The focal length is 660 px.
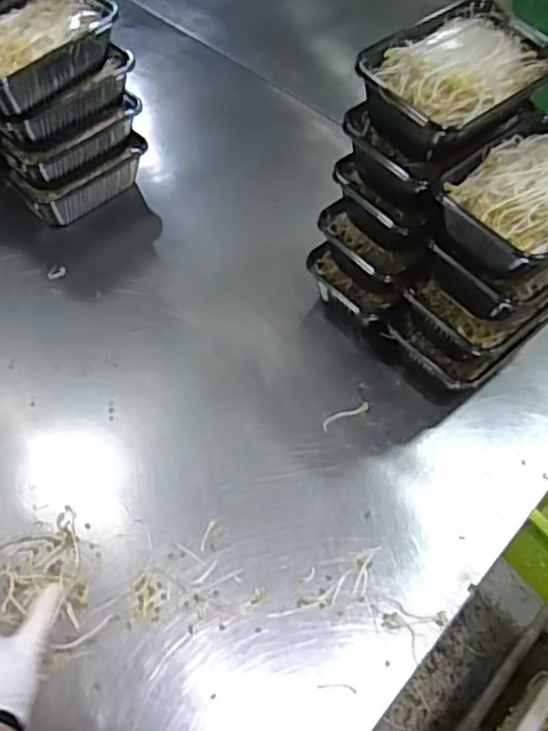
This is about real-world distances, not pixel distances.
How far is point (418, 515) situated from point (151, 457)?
11.22 inches

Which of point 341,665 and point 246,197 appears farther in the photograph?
point 246,197

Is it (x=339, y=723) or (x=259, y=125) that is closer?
(x=339, y=723)

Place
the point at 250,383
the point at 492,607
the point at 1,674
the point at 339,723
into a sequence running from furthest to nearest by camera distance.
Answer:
the point at 492,607 > the point at 250,383 > the point at 339,723 > the point at 1,674

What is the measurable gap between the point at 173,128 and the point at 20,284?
372 millimetres

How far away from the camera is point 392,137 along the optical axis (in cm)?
61.6

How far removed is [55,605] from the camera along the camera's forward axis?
0.612 metres

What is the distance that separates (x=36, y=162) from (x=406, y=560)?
2.019 ft

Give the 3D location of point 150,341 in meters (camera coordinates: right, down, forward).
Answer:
(-0.146, -0.029, 0.778)

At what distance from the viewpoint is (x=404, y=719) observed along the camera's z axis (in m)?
1.315

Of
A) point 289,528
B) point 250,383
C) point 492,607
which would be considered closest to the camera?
point 289,528

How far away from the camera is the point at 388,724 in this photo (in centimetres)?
130.4

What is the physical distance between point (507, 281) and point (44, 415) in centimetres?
50.3

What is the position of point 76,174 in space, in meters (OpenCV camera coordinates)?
(-0.250, -0.242, 0.828)

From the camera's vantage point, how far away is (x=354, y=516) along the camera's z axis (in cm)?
68.4

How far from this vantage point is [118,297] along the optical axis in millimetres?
817

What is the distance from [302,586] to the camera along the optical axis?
64.4 cm

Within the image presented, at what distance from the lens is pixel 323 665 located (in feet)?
2.002

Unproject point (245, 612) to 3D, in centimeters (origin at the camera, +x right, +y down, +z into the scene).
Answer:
(-2.8, 23.3, 63.0)

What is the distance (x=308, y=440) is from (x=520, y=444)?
235 millimetres

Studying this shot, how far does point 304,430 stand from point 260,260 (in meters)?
0.258

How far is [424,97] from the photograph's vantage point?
22.57 inches
